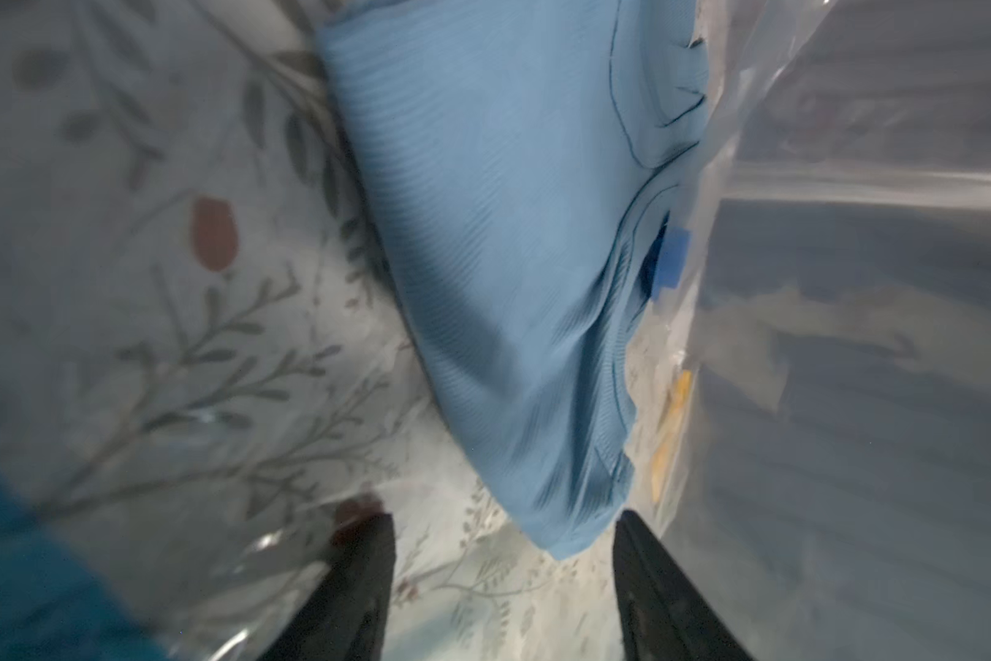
- Still short of the light blue cloth at x=520, y=74 after the jaws advance 0.02 m straight ahead? Answer yes or no.
- yes
- How far is the light blue cloth at x=520, y=74 displaced sideways from the gripper fingers in meters?
- right by 0.004 m
- Vertical offset of the light blue cloth at x=520, y=74 w.r.t. gripper axis, end-effector frame. In meters, please.
- up by 0.089 m
